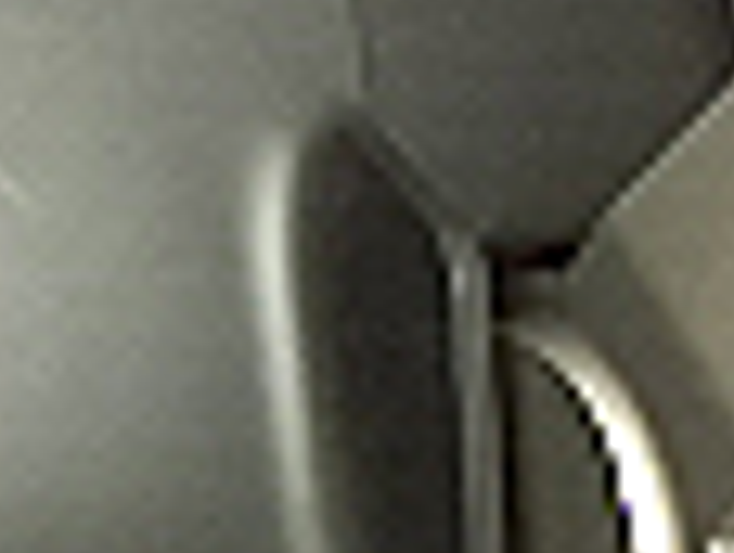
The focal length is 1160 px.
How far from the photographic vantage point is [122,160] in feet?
0.98

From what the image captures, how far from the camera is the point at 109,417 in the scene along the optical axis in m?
0.28

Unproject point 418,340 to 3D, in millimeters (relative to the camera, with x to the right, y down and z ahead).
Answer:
(13, 16, 288)

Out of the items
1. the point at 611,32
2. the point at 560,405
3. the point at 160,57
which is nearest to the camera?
the point at 560,405

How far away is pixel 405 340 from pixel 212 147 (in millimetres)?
75

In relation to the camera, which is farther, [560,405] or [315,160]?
[315,160]

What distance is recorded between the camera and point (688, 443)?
246 millimetres

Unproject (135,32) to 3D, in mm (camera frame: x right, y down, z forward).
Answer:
(-61, -64, 308)

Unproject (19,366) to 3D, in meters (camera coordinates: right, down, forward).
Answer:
(-0.084, 0.022, 0.278)

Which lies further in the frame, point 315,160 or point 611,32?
point 611,32

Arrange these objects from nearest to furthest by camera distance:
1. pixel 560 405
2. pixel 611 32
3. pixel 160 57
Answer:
pixel 560 405 → pixel 160 57 → pixel 611 32

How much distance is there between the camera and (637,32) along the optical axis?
1.395 ft

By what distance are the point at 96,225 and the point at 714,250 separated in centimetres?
15.0

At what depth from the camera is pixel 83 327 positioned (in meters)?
0.29

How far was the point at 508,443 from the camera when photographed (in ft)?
0.94

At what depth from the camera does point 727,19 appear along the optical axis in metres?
0.45

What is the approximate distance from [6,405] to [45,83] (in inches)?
3.23

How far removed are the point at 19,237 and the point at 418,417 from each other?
108 mm

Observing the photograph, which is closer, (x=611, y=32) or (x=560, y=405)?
(x=560, y=405)

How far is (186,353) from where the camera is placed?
0.29m

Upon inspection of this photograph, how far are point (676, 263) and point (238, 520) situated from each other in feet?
0.41

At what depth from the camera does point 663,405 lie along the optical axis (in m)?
0.25

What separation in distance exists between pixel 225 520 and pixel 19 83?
12.1cm
